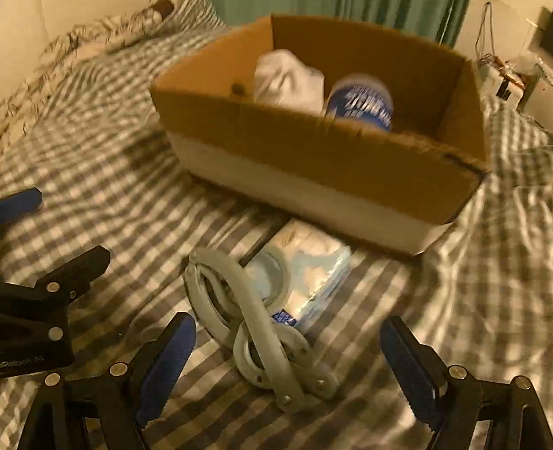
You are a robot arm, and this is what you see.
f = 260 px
Please compute the straight-line distance between the blue-labelled container @ (361,102) and the point at (142,290). In m, please. No need to be exact.

0.23

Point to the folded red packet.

Folded red packet not visible.

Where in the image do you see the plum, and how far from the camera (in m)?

Plum not found.

Estimate depth: the light blue packet. In m, please. No need to be exact.

0.16

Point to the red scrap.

No red scrap visible.

